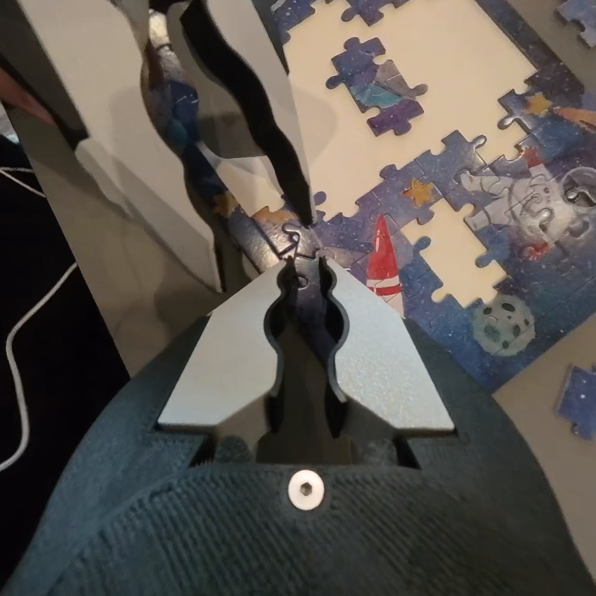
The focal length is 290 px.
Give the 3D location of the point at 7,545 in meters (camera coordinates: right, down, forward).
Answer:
(-0.128, 0.108, 0.139)

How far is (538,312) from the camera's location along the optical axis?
0.152 m

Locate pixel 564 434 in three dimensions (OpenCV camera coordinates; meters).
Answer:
(0.136, 0.068, 0.148)

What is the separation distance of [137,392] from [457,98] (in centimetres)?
21.1

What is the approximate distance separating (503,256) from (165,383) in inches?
6.73

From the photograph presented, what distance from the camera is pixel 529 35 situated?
6.43 inches

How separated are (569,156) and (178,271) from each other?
0.228 metres

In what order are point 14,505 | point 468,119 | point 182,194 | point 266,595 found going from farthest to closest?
1. point 468,119
2. point 14,505
3. point 182,194
4. point 266,595

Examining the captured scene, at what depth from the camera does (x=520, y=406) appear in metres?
0.150

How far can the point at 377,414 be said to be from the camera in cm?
6.7

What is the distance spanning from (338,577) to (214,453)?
0.033 metres

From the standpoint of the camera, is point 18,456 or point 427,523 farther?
point 18,456

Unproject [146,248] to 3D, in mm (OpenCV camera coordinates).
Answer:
(-83, -28, 163)

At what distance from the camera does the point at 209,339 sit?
87 mm

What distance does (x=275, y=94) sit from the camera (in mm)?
121

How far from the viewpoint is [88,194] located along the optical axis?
0.167 m

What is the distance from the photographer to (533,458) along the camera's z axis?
0.191ft

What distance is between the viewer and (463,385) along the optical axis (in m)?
0.072

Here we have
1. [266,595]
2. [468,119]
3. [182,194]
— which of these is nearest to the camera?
[266,595]

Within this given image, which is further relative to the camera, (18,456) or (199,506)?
(18,456)

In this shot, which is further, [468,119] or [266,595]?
[468,119]

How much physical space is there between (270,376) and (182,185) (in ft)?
0.228

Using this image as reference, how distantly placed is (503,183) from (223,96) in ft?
0.503
